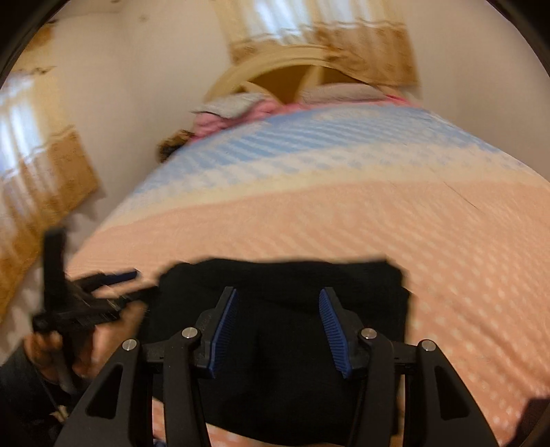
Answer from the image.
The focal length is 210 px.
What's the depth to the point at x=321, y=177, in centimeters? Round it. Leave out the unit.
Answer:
43
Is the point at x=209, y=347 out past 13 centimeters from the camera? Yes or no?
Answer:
no
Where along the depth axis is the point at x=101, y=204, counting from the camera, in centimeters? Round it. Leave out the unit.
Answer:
126
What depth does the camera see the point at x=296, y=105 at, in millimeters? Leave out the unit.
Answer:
1358
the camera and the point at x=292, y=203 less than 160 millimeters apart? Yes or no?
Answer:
no
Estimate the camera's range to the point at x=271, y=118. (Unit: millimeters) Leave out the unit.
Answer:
1141
